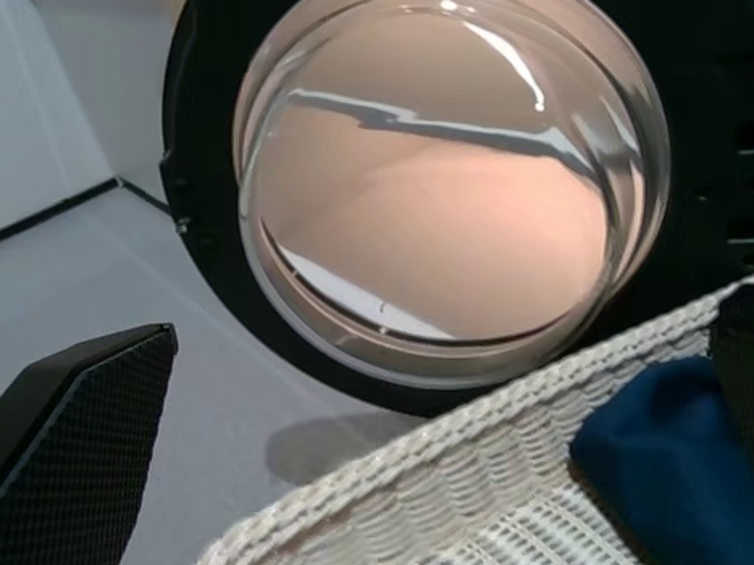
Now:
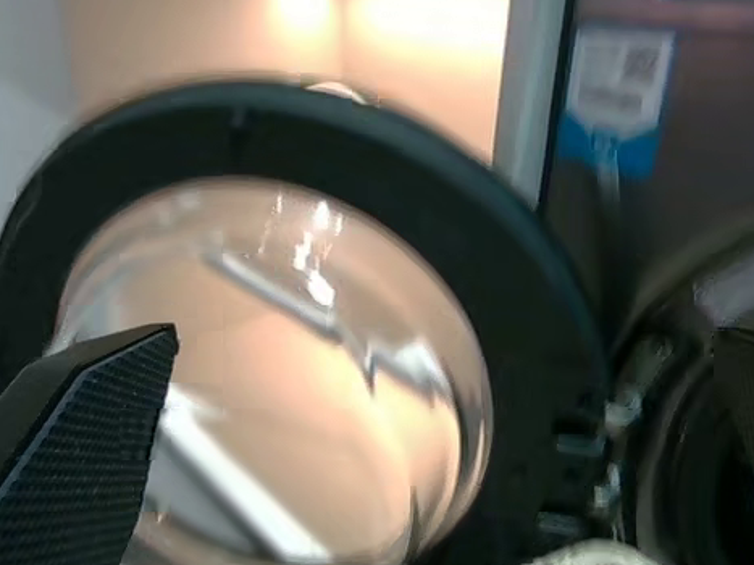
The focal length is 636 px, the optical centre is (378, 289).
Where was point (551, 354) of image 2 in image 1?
[726, 57]
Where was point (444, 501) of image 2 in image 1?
[631, 240]
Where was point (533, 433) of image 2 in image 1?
[714, 149]
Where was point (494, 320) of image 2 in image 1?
[661, 34]
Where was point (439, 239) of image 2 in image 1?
out of view
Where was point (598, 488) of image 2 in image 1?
out of view
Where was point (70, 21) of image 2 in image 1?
out of view
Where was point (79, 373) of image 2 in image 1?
on the gripper
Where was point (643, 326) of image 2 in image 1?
out of view
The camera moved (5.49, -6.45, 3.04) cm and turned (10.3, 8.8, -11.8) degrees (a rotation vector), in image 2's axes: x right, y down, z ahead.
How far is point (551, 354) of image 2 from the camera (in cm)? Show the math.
In image 1: (726, 57)
Lens distortion: small
Without the rotation = (726, 57) rotated by (-10.3, -8.8, 11.8) degrees = (623, 248)
Disparity in y = 248 − 354 = -106 px
Pixels from centre = 248 − 289 = -41 px
Depth = (focal length × move down − pixels from centre × move ahead) ÷ disparity = (636 × (-6.45) − (-41) × 3.04) ÷ (-106) = (-4102.2 − (-124.64)) ÷ (-106) = -3977.56 ÷ (-106) = 37.5 cm
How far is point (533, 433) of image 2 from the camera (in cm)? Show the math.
In image 1: (714, 149)
Lens distortion: small
Without the rotation = (714, 149) rotated by (-10.3, -8.8, 11.8) degrees = (603, 326)
Disparity in y = 326 − 433 = -107 px
Pixels from centre = 326 − 289 = 37 px
Depth = (focal length × move down − pixels from centre × move ahead) ÷ disparity = (636 × (-6.45) − 37 × 3.04) ÷ (-107) = (-4102.2 − 112.48) ÷ (-107) = -4214.68 ÷ (-107) = 39.4 cm
